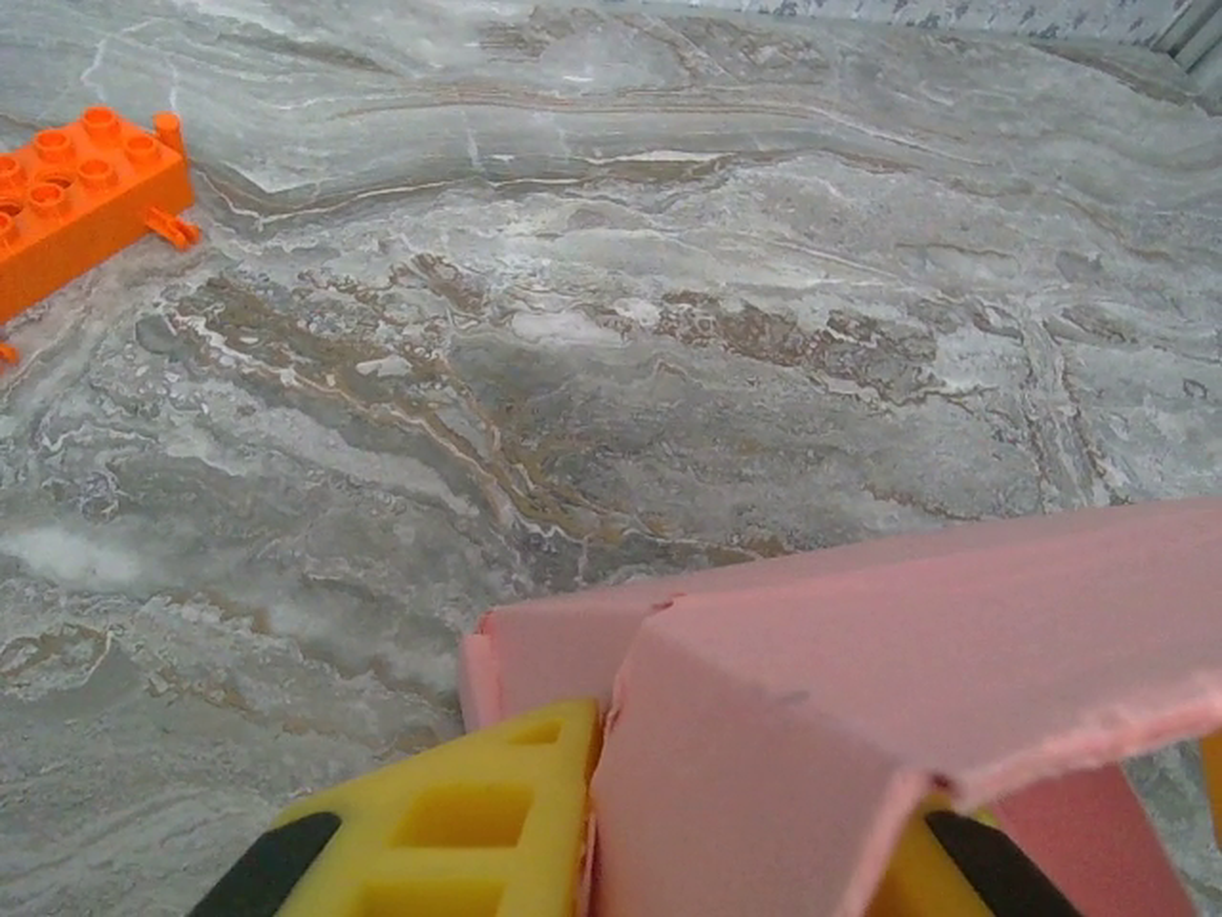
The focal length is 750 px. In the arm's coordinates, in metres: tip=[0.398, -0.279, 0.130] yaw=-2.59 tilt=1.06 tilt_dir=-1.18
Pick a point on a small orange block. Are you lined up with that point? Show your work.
Small orange block: pixel (100, 182)
Going straight down, the gripper lands at: (506, 844)
Error right in the picture ≈ -0.140 m
Error up in the picture ≈ 0.166 m
Picture right, in the arm's axes = (cos(yaw), sin(yaw)) = (cos(-2.59), sin(-2.59)) = (-0.852, -0.524)
Picture up, in the arm's axes = (-sin(yaw), cos(yaw)) = (0.524, -0.852)
Move = error right * picture right + error up * picture up = -0.140 * (-0.852, -0.524) + 0.166 * (0.524, -0.852) = (0.206, -0.068) m
Target = tip + move = (0.398, -0.279) + (0.206, -0.068) = (0.604, -0.347) m
Length of the move = sqrt(0.206^2 + (-0.068)^2) = 0.217 m
Lined up (within 0.02 m)? 0.217 >= 0.02, so no
